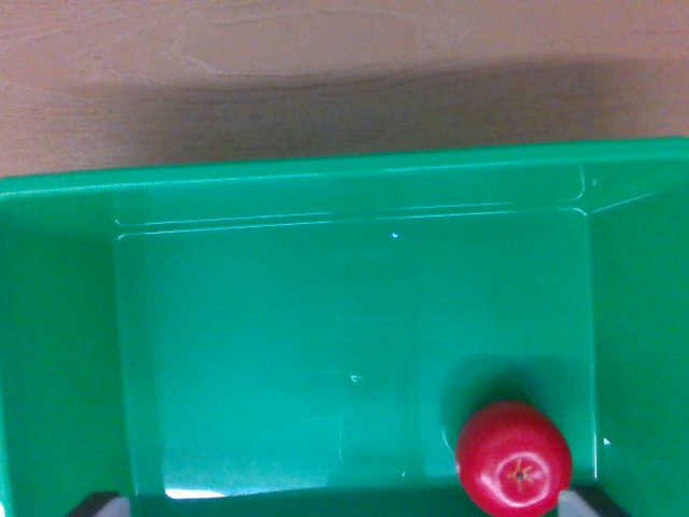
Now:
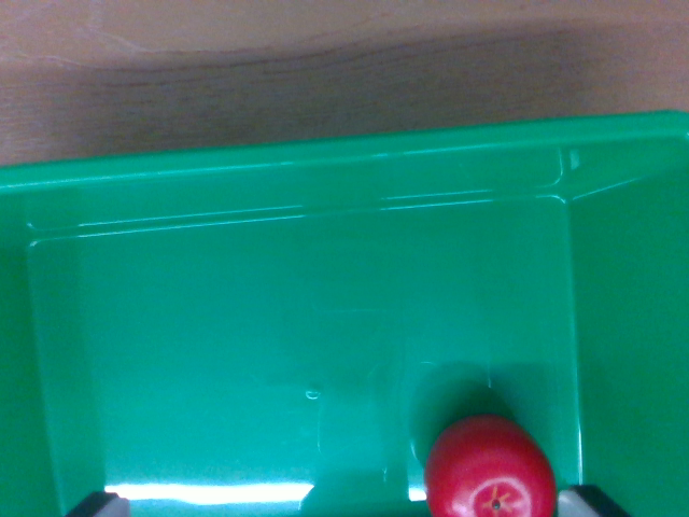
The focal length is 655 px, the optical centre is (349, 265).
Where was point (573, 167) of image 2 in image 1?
[593, 184]
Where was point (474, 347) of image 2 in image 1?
[500, 341]
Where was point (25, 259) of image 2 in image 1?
[110, 250]
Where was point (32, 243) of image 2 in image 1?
[118, 237]
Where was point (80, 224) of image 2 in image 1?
[157, 222]
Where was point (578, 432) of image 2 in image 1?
[593, 424]
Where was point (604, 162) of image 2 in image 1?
[621, 179]
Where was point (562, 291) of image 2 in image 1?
[581, 294]
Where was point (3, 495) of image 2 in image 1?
[88, 454]
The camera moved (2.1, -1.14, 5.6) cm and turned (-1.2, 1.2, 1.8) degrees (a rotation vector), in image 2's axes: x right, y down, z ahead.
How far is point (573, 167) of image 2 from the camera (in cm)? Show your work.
In image 1: (593, 184)
Lens distortion: small
Without the rotation = (593, 184) rotated by (1.2, -1.2, -1.8) degrees = (575, 163)
Disparity in y = 163 − 167 = -4 px, too small to triangulate
Estimated depth ≈ 34.7 cm
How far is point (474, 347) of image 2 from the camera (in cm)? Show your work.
In image 1: (500, 341)
Lens distortion: small
Without the rotation = (500, 341) rotated by (1.2, -1.2, -1.8) degrees = (487, 322)
Disparity in y = 322 − 347 = -25 px
Pixels from centre = 322 − 265 = 57 px
Depth = (focal length × move down − pixels from centre × move ahead) / disparity = (655 × (-1.14) − 57 × 5.6) / (-25) = (-746.7 − 319.2) / (-25) = -1065.9 / (-25) = 42.6 cm
